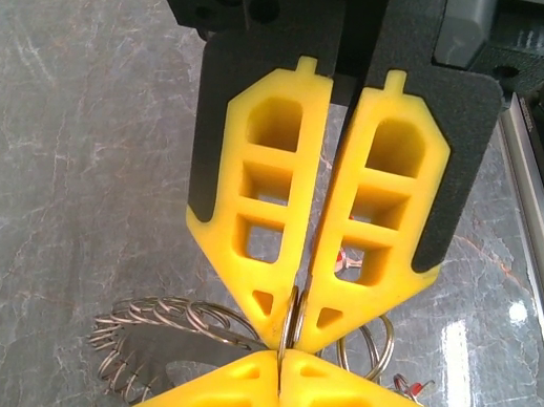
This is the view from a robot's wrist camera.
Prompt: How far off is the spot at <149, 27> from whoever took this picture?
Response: about 46.0 cm

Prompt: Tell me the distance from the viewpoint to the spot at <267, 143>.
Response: about 9.5 cm

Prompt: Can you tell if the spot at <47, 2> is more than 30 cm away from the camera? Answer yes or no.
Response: yes

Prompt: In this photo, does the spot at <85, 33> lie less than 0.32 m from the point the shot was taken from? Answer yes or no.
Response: no

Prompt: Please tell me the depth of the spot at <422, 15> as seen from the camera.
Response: about 7.4 cm

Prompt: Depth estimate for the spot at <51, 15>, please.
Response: about 47.8 cm

